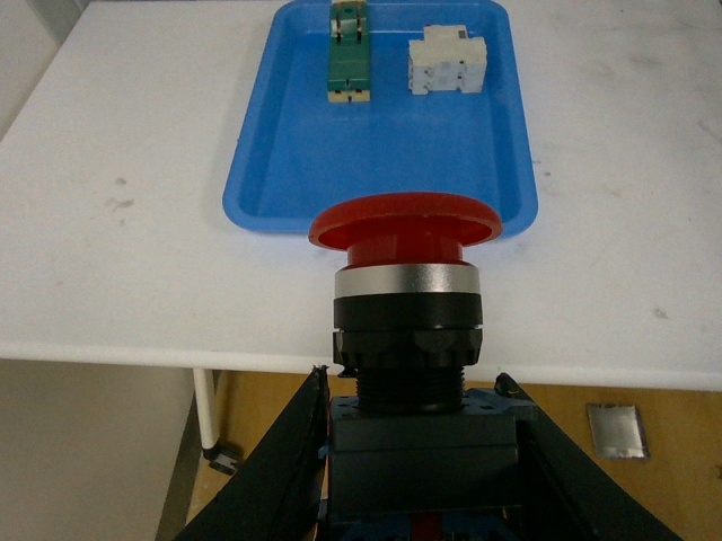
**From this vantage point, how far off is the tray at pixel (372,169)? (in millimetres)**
The camera is 441 millimetres from the tray at pixel (372,169).

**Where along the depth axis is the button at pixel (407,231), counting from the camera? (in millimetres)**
Around 81 millimetres.

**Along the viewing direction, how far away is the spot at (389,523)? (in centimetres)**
7.3 centimetres.

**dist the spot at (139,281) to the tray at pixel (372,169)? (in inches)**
Close to 9.4 inches.

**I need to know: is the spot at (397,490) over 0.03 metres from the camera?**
yes

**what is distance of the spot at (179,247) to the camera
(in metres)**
Somewhere near 0.410 metres.

